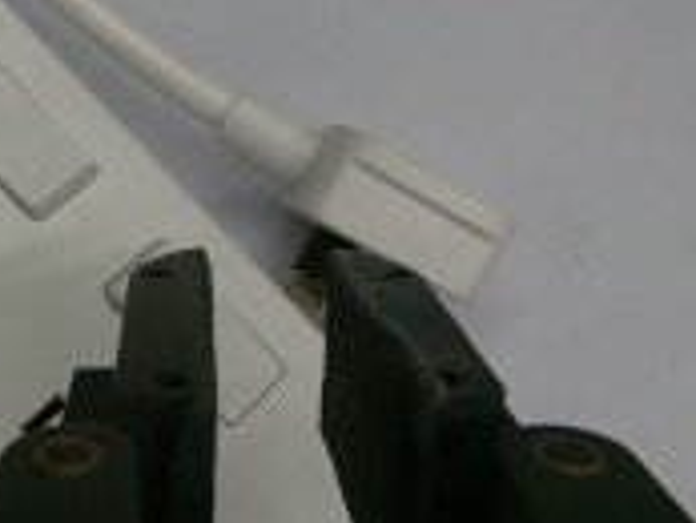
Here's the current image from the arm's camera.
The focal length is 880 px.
Prompt: What distance is the point at column 388, row 219 from the camera at? Tell me briefly.
Response: Close to 15.0 cm.

Prompt: Is the point at column 629, row 364 or is the plug at column 404, row 207 the farther one from the camera? Tell me briefly.
Response: The point at column 629, row 364, I'd say.

Prompt: Give the depth of the point at column 565, row 34 relative to the camera. Tell me briefly.
Response: 22.1 cm from the camera.

Prompt: How far away does the point at column 436, row 54 sit from the point where this was shot? Tell me briefly.
Response: It's 20.6 cm away.

Prompt: distance from the point at column 436, row 54 to the plug at column 404, row 207? Tell me briefly.
Response: About 6.8 cm, straight-line.

Prompt: the camera and the point at column 520, row 30 less than 10 cm apart? Yes or no?
Response: No.

Prompt: Find the distance between the point at column 520, row 90 and the camera. Tell me briefly.
Response: Close to 21.1 cm.

